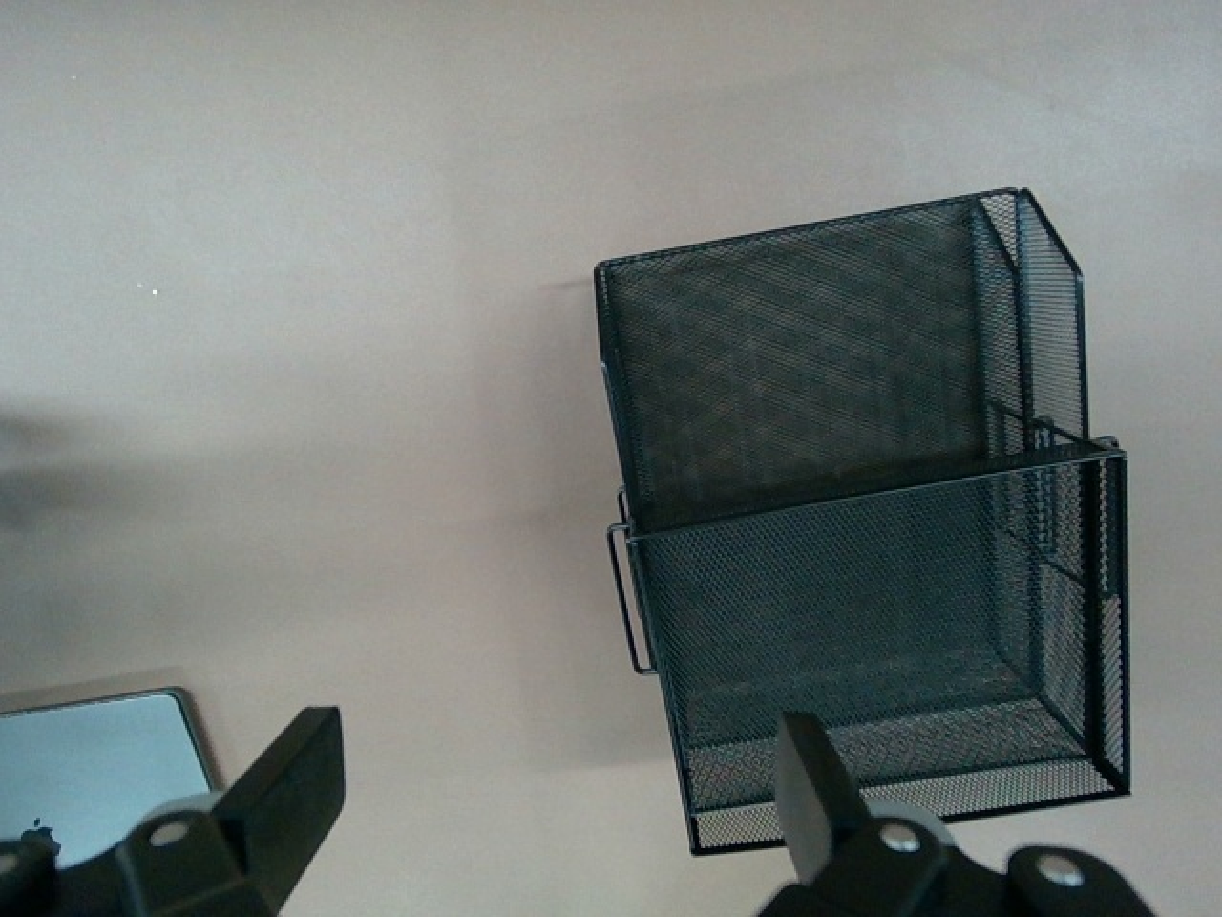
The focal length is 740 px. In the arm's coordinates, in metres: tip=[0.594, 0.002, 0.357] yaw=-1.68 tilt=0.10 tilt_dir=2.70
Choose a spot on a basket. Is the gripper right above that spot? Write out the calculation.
Basket: pixel (871, 524)
Going straight down, the gripper lands at: (612, 436)
Gap right in the picture ≈ 0.184 m
Gap up in the picture ≈ -0.065 m
Picture right, in the arm's axes = (cos(yaw), sin(yaw)) = (cos(-1.68), sin(-1.68)) = (-0.109, -0.994)
Picture up, in the arm's axes = (-sin(yaw), cos(yaw)) = (0.994, -0.109)
Move = gap right · picture right + gap up · picture up = 0.184 · (-0.109, -0.994) + (-0.065) · (0.994, -0.109) = (-0.085, -0.176) m
Goal = tip + move = (0.594, 0.002) + (-0.085, -0.176) = (0.509, -0.174) m
Length of the move = √((-0.085)² + (-0.176)²) = 0.195 m
Lined up (within 0.02 m)? 0.195 ≥ 0.02, so no
